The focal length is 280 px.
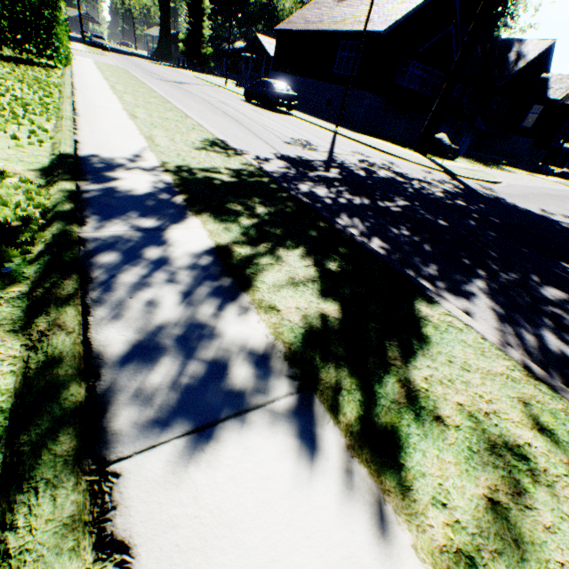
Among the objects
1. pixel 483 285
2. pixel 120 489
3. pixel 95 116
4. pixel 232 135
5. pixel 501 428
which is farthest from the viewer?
pixel 232 135

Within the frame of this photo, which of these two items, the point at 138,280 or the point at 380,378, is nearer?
the point at 380,378

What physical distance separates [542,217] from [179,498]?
11.8 m

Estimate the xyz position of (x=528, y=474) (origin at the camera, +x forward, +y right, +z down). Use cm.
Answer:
(167, 143, 111)

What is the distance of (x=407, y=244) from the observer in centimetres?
458

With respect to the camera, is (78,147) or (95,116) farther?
(95,116)

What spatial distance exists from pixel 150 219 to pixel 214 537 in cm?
295

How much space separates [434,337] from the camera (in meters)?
2.54

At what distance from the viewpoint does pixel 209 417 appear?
1541 millimetres

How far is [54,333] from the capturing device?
1.74 m

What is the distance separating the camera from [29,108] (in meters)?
6.32

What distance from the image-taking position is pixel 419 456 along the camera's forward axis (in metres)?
1.61

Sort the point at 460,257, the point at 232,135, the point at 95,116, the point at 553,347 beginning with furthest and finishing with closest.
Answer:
the point at 232,135 > the point at 95,116 > the point at 460,257 > the point at 553,347

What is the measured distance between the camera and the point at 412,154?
15.1 m

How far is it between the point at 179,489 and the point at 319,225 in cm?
349

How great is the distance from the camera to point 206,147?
6.48 meters

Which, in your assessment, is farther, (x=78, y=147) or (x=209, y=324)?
(x=78, y=147)

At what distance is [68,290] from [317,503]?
2.10 metres

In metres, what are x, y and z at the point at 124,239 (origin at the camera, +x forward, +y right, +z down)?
(2.75, -1.55, -0.43)

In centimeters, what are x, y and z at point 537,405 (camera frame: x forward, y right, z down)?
(213, 189, 91)

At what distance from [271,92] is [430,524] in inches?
879

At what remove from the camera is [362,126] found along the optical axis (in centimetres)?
2394

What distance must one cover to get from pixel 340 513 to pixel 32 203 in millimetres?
3843
